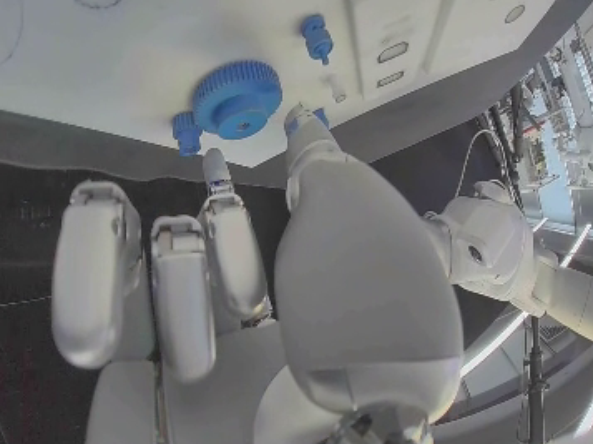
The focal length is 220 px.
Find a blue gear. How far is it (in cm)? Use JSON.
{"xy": [236, 100], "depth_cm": 12.8}
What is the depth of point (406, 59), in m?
0.14
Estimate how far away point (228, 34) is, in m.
0.10
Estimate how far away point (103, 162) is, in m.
0.17
